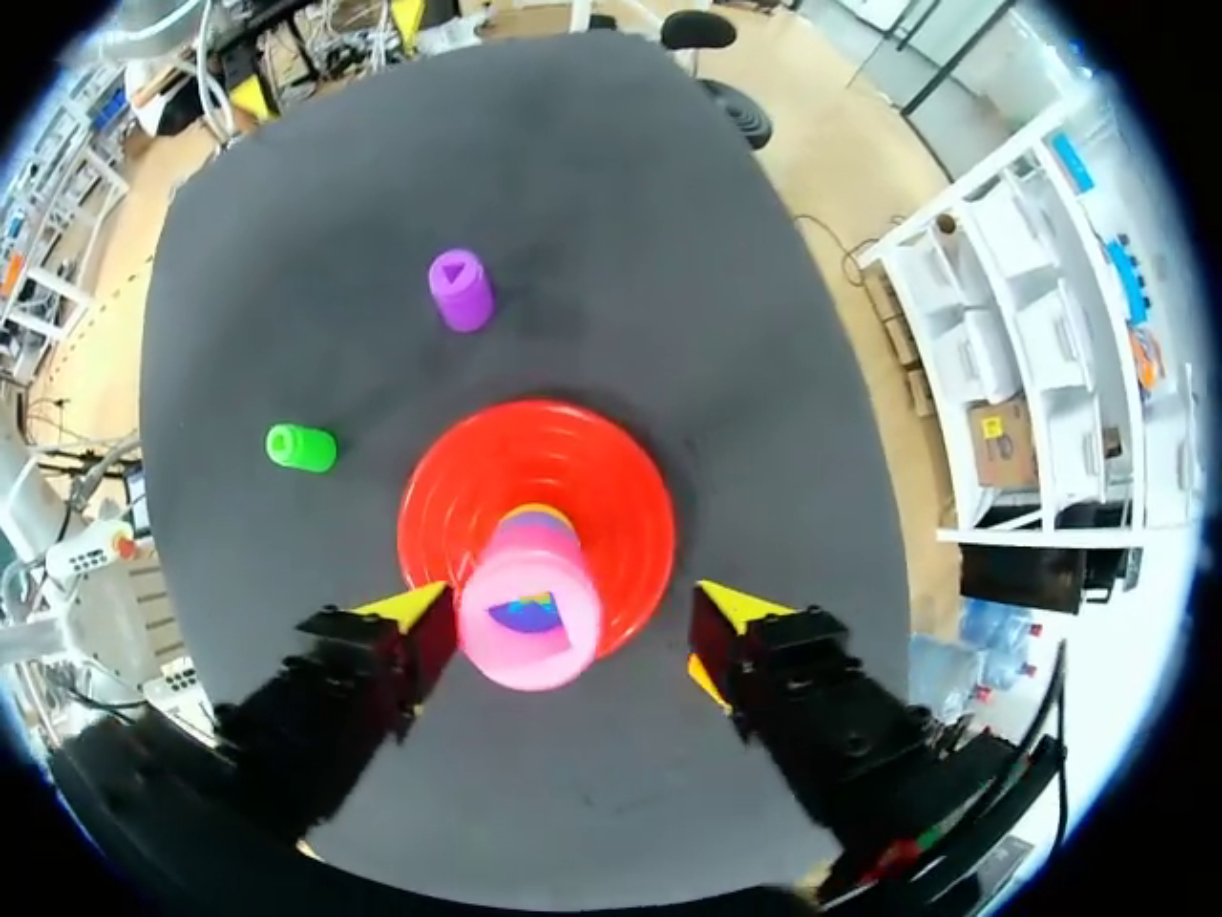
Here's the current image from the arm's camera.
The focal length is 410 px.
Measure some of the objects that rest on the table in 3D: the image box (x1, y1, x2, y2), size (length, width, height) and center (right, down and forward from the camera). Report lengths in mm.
green cylinder: [265, 424, 338, 474]; [29, 25, 53]; [-189, -4, 203] mm
purple cylinder: [428, 248, 495, 332]; [36, 32, 50]; [-89, -102, 224] mm

